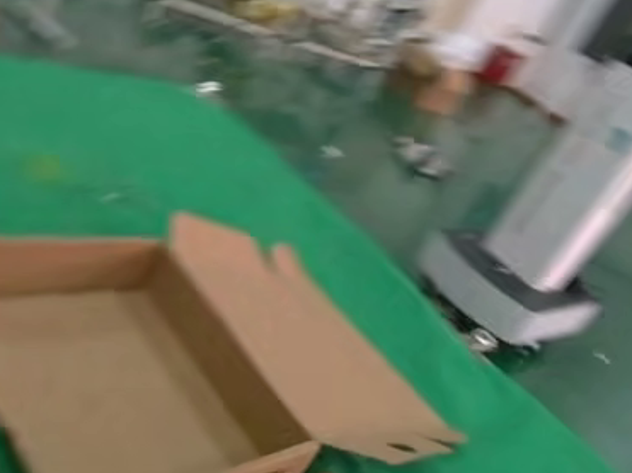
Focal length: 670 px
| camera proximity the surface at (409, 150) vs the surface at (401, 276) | The surface at (401, 276). |
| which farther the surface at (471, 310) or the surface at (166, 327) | The surface at (471, 310). |
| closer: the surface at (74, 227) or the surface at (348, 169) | The surface at (74, 227). |
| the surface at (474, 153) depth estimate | 512 centimeters. |
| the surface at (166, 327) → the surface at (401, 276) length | 39 centimeters. |
